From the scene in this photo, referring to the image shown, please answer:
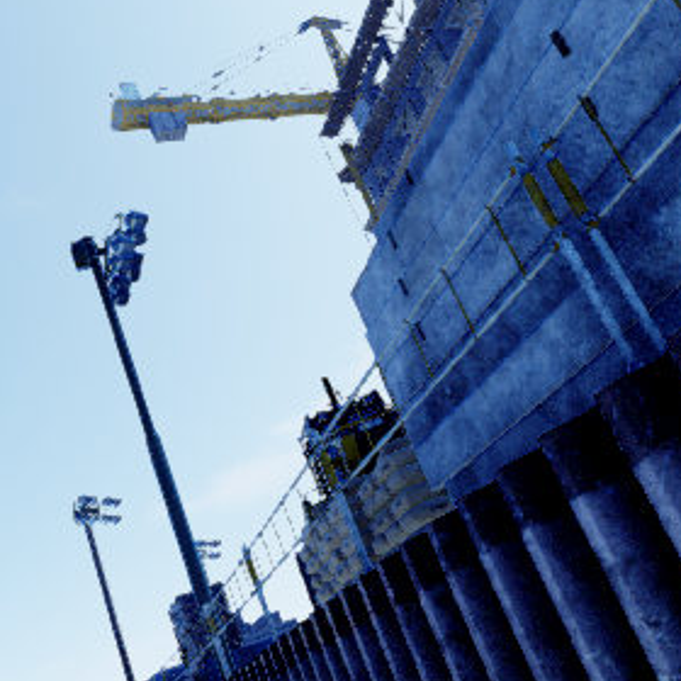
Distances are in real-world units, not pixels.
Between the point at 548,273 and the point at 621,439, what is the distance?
1532 millimetres

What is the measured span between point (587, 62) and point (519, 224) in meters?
1.02

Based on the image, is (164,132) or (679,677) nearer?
(679,677)

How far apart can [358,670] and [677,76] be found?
5416 millimetres

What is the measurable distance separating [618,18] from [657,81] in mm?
393

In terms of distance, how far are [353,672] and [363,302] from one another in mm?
3335

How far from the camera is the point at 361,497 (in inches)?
342

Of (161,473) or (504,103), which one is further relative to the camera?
(161,473)

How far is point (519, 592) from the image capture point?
4.40m

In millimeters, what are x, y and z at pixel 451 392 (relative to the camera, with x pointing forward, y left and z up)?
(5886, -835, -416)

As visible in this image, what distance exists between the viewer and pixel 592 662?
12.6ft

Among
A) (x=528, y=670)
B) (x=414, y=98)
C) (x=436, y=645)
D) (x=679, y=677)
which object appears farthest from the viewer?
(x=414, y=98)

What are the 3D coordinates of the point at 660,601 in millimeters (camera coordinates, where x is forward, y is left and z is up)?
(3467, -1447, -1194)

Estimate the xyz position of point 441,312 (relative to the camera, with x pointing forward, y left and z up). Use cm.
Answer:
(578, -74, 18)

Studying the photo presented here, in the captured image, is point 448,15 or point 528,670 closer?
point 528,670

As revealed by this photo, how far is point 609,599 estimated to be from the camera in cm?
387

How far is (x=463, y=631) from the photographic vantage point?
5160mm

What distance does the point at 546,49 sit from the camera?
439 cm

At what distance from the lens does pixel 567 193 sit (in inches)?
158

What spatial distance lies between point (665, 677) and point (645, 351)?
1.62 meters

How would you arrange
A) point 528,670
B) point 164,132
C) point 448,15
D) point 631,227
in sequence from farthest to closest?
1. point 164,132
2. point 448,15
3. point 528,670
4. point 631,227

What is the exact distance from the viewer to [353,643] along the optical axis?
22.7 ft

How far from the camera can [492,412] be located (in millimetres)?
5357
